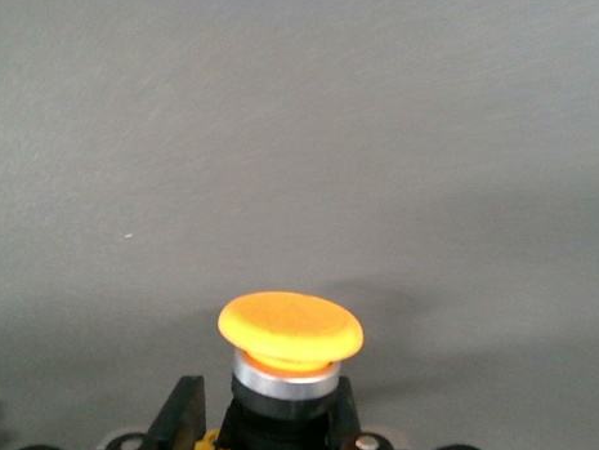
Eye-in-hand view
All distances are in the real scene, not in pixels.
What's the distance between point x=540, y=134 and point x=494, y=68? Reply in plain English. -> ~3.0 centimeters
How far off is point x=564, y=187 from whoever took this picture? Reply in plain English. -> About 18.9 centimeters from the camera.
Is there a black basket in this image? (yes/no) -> No.
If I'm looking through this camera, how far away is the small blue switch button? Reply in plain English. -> I'd need a view that shows the small blue switch button, and this one doesn't.
yellow button visible? (yes/no) -> Yes.
